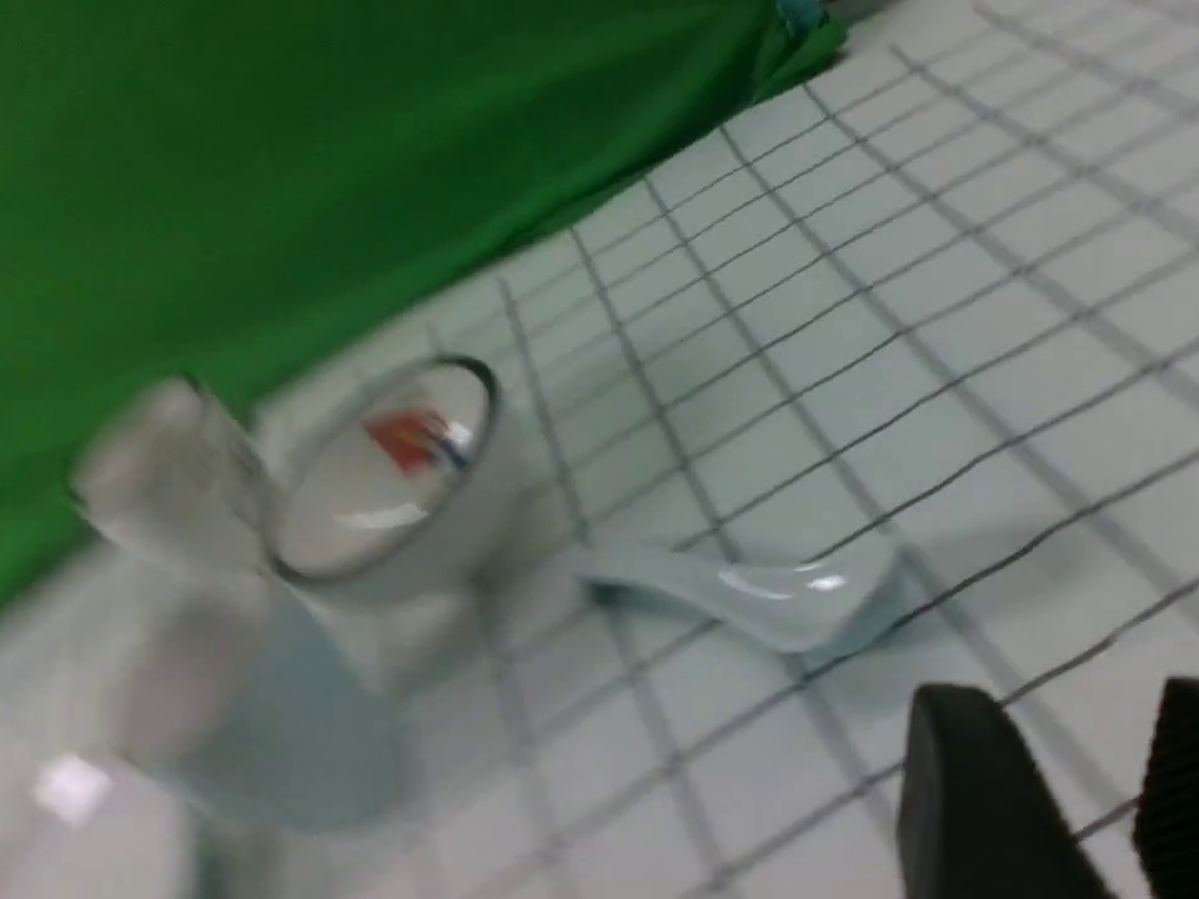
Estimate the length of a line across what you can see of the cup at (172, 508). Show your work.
Physical size ≈ 7.1 cm
Edges: (129, 552), (246, 435)
Size in the image = √((246 - 129)² + (552 - 435)²) = 165 px
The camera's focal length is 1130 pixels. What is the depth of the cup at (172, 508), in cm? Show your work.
Distance from the camera = focal length · physical size / size in the image = 1130 · 7.1 / 165 = 48.6 cm
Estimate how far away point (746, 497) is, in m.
0.40
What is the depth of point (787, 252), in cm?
50.3
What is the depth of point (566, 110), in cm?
61.8
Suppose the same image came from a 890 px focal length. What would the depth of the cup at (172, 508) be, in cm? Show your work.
Distance from the camera = focal length · physical size / size in the image = 890 · 7.1 / 165 = 38.3 cm
